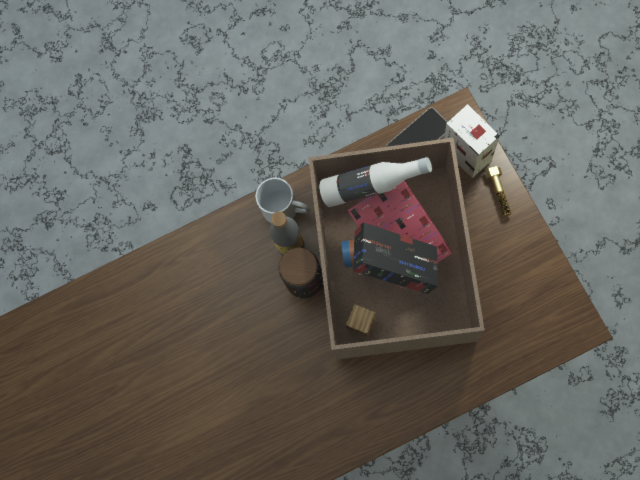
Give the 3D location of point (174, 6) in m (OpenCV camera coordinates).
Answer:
(-0.466, -0.747, 2.940)

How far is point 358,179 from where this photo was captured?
6.090ft

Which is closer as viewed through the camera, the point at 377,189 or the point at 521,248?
the point at 377,189

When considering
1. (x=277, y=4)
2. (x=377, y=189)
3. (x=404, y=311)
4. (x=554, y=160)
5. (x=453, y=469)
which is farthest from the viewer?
(x=277, y=4)

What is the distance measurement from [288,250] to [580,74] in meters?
1.305

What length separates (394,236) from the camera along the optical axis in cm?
182.3

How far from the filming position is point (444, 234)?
6.579ft

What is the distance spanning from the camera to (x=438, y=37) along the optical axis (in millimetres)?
2843

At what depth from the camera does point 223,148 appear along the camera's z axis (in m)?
2.812

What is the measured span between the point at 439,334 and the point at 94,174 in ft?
4.732

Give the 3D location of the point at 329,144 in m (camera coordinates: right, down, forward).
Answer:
(0.029, -0.290, 2.788)

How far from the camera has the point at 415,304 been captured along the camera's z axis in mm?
1974

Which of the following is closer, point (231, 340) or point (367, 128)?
point (231, 340)

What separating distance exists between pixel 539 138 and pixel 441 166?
81.9 centimetres

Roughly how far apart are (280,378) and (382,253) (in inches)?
15.01

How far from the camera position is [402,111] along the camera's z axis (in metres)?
2.795

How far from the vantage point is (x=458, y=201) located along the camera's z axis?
6.142 ft
